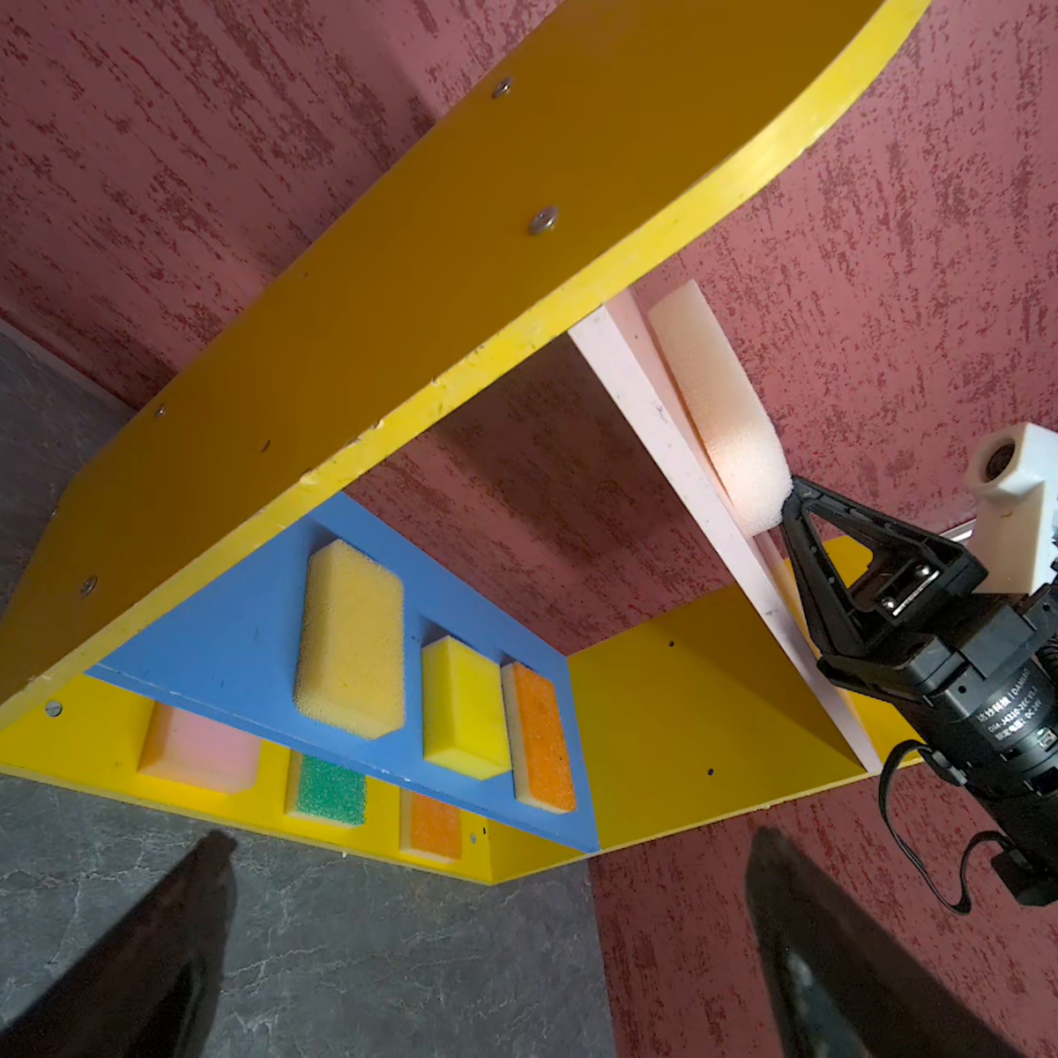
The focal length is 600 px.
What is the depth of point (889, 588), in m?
0.278
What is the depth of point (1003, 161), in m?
0.451
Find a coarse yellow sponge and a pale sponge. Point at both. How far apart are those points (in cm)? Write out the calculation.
Coarse yellow sponge: at (465, 733), depth ≈ 43.2 cm
Pale sponge: at (353, 600), depth ≈ 40.0 cm
Offset across the image ≈ 11.9 cm
Depth offset = 43.2 - 40.0 = 3.2 cm
Straight-line distance = √(offset across the image² + depth offset²) = √(11.9² + 3.2²) = 12.3 cm
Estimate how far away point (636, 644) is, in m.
0.664
